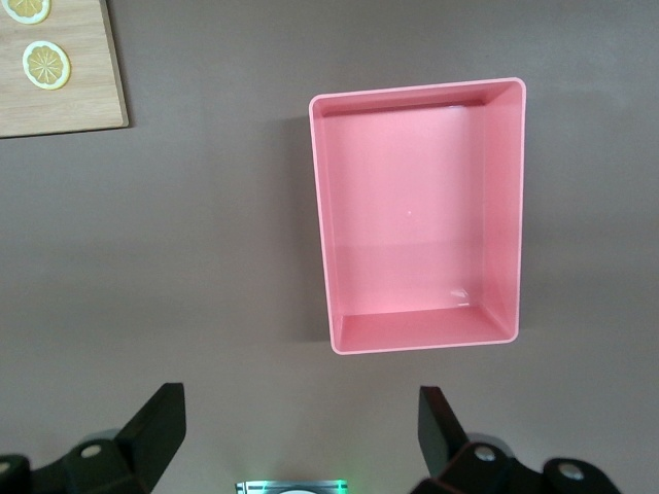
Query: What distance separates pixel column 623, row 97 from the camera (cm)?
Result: about 53.0 centimetres
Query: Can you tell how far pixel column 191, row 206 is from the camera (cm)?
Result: about 57.8 centimetres
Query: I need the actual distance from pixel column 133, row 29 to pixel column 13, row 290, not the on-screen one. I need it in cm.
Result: about 43.5 centimetres
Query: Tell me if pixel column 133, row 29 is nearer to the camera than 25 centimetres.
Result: no
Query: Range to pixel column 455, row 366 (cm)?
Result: about 63.3 centimetres
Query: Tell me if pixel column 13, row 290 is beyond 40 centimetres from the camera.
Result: yes
